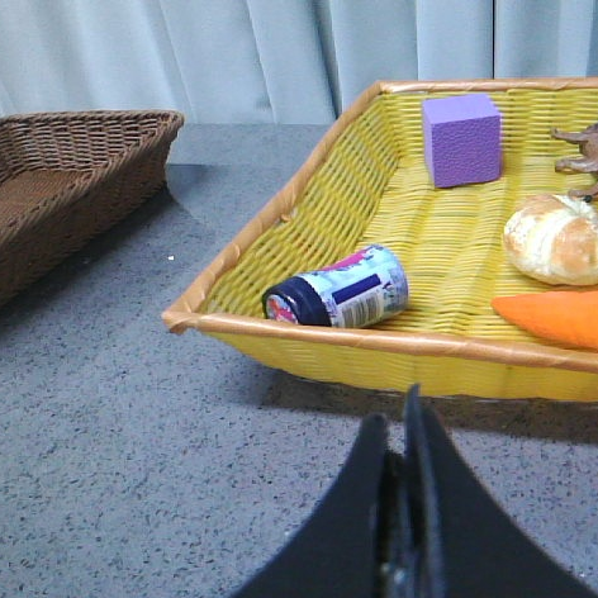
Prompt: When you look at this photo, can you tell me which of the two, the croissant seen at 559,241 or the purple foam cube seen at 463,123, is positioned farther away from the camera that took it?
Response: The purple foam cube.

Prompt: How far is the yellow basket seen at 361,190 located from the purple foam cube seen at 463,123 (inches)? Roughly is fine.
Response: About 4 inches.

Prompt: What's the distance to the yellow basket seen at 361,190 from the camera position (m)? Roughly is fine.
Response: About 0.54 meters.

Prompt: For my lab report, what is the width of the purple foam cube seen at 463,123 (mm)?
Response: About 64 millimeters.

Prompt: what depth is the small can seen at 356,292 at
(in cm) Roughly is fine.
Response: About 37 centimeters.

